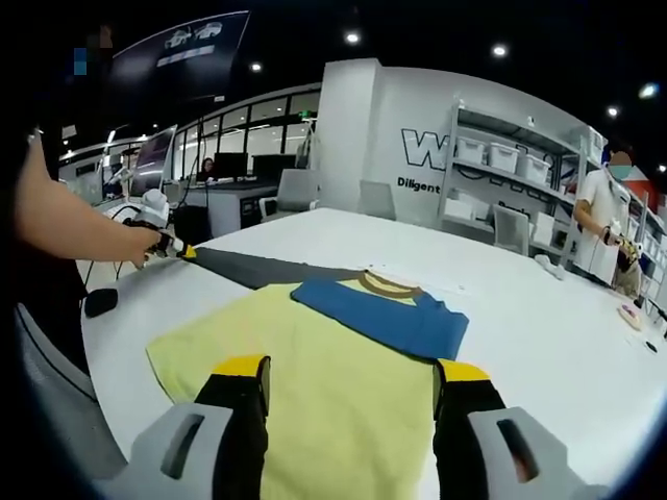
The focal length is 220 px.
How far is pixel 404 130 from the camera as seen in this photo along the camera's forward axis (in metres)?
2.25

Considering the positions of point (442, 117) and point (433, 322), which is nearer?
point (433, 322)

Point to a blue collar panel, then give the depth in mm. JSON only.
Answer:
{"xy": [386, 318], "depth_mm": 339}

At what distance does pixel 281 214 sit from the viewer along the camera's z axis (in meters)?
2.19

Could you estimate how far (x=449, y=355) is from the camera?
0.25 meters

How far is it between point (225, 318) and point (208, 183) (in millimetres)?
2655

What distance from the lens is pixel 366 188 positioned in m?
1.94

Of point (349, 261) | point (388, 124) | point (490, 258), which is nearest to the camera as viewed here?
point (349, 261)

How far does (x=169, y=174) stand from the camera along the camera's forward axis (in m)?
4.68

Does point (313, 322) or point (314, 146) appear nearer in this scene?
point (313, 322)

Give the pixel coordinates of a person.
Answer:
[604,224]

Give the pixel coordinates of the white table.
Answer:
[542,344]

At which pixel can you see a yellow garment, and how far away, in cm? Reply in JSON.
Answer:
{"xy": [343, 402], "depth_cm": 19.4}

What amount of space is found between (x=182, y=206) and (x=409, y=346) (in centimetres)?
291.2

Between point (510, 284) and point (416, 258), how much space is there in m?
0.30

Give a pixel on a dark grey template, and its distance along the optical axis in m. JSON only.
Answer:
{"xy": [261, 271], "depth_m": 0.443}

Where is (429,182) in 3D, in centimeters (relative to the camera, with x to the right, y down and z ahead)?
(98.3, -93.2, 236.7)

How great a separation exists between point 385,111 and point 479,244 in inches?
88.52

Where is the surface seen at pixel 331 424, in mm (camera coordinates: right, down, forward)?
(-14, 155, 167)

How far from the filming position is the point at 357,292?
40.3 cm

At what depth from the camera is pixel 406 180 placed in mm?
2465

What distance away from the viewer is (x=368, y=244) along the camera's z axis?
68.8 cm
